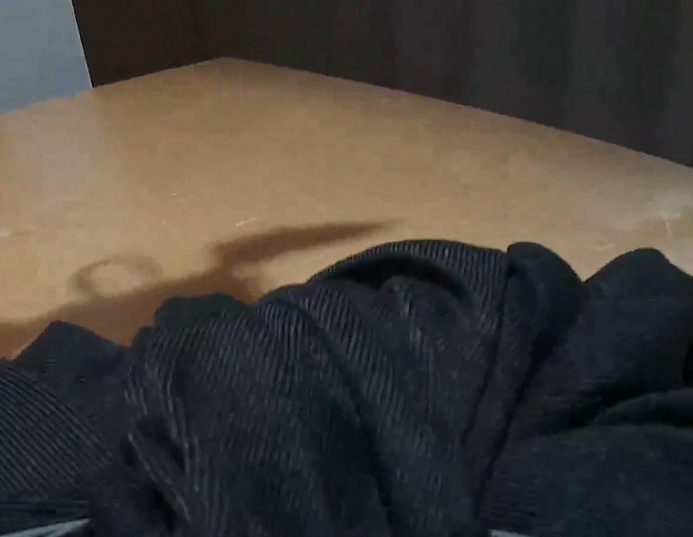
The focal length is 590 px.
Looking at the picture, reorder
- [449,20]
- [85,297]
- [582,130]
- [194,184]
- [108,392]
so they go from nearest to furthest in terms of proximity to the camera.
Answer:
[108,392]
[85,297]
[194,184]
[582,130]
[449,20]

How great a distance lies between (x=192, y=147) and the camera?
0.608m

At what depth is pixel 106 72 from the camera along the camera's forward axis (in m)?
1.976

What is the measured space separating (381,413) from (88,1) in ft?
6.977

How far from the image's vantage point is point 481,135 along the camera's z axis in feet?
1.896

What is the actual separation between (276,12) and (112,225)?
1420 mm

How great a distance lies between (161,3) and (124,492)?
2164 millimetres

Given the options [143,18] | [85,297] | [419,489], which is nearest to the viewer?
[419,489]

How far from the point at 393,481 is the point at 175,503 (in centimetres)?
3.9

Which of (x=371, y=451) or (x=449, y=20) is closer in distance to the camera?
(x=371, y=451)

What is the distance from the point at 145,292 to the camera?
35.8 cm

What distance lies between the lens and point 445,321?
13.5 cm

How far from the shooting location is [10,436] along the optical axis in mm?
114

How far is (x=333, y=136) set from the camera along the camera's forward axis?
60.9cm

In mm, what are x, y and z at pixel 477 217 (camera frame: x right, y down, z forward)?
(92, -36, 423)

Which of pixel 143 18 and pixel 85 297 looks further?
pixel 143 18

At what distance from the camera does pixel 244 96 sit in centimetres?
78.7

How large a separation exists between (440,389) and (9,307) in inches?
13.04

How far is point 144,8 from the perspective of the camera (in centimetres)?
195.0

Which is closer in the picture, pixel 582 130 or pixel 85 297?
pixel 85 297

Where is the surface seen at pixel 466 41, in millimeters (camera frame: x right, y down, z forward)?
(241, -454, 1227)

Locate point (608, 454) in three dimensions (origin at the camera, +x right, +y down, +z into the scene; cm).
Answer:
(5.3, 3.6, 11.3)

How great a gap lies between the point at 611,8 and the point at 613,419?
1034 mm
